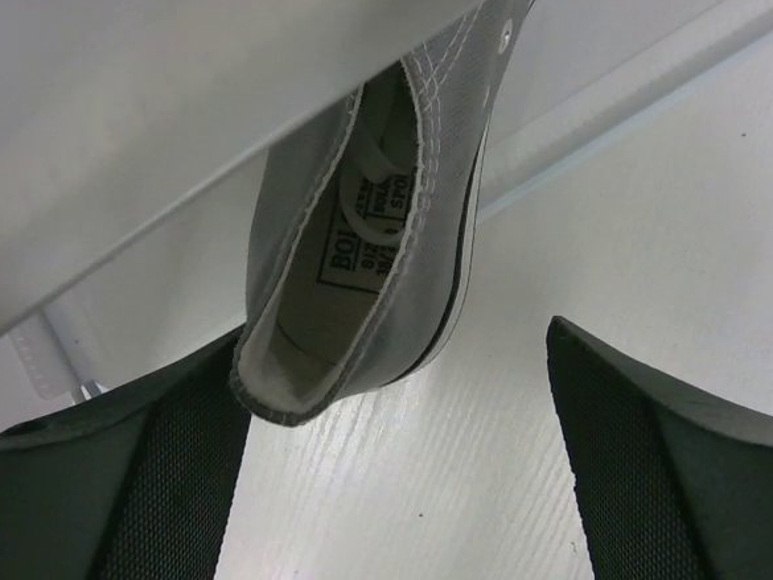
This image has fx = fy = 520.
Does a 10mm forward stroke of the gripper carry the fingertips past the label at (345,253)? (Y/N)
N.
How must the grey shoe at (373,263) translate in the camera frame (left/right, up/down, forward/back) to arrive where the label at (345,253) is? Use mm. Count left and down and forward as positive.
[+9, -3, +1]
